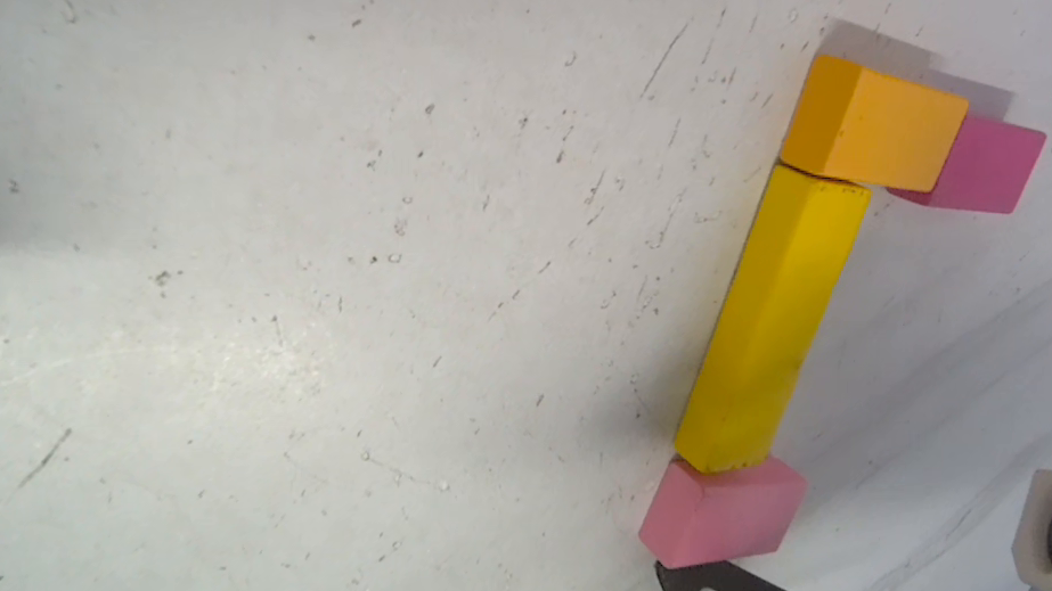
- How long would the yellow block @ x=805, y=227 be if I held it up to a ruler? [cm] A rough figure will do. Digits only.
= 9
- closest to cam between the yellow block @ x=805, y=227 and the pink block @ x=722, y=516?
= yellow block
